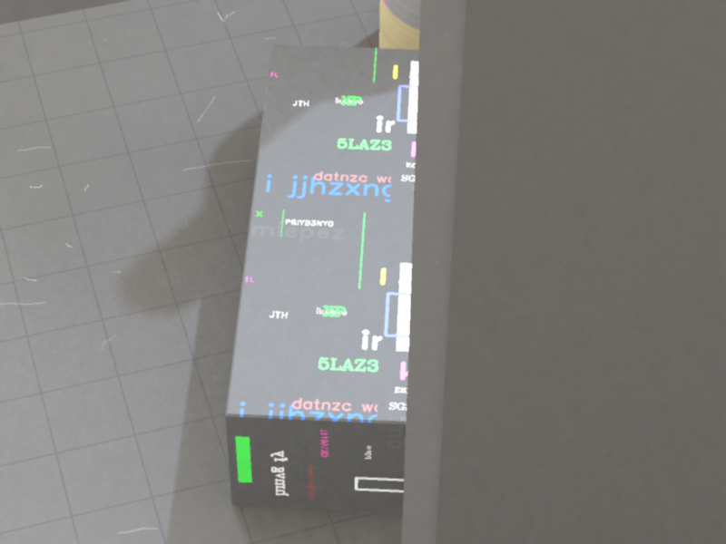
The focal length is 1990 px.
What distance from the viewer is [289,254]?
828mm

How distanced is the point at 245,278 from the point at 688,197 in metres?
0.41

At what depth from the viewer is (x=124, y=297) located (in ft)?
2.93

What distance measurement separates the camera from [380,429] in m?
0.77

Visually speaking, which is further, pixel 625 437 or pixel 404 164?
pixel 404 164

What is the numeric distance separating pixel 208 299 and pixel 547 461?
1.354ft

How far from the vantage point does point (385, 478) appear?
79.6 centimetres

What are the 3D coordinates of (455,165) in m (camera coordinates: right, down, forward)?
(0.020, -0.023, 0.425)

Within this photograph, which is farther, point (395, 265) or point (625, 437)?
point (395, 265)

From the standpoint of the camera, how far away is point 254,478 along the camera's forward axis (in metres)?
0.80

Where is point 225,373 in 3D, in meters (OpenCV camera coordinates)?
(-0.060, 0.044, 0.863)

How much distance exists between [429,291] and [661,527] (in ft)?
0.34

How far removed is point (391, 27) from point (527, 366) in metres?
0.52

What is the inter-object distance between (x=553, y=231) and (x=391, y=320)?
370 millimetres

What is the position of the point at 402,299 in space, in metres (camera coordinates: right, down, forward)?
(0.016, 0.011, 0.812)

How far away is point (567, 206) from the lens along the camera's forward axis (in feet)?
1.41

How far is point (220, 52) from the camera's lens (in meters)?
1.00

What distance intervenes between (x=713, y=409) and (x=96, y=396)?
1.400ft

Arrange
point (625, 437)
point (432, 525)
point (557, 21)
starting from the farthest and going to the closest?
point (432, 525), point (625, 437), point (557, 21)

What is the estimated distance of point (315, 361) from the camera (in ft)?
2.59

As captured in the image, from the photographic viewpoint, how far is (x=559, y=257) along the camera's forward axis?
0.44 meters

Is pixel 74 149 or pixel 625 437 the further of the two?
pixel 74 149

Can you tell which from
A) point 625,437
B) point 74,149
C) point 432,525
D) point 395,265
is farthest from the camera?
point 74,149
